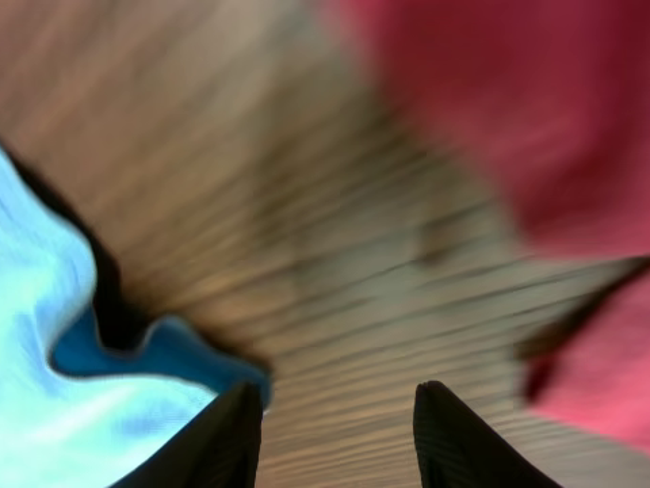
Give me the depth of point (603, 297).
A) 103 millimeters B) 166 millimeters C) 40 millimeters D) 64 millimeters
A) 103 millimeters
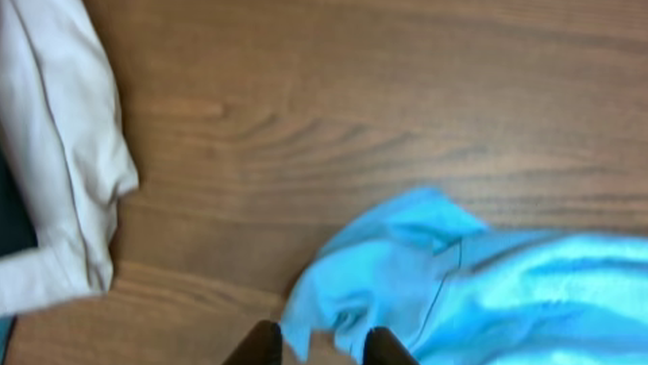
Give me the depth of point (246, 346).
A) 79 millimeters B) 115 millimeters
A) 79 millimeters
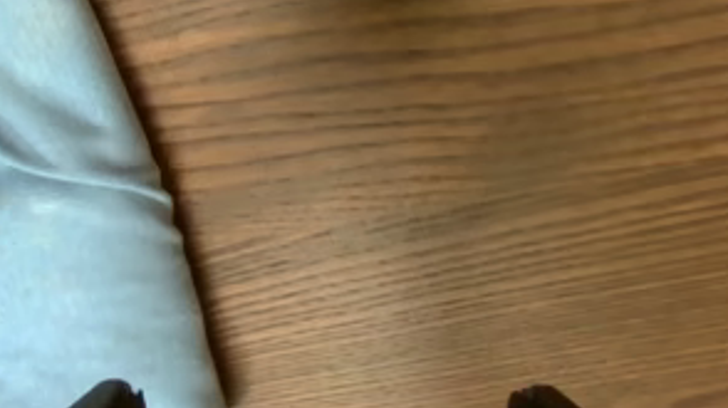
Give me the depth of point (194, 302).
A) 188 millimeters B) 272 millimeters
B) 272 millimeters
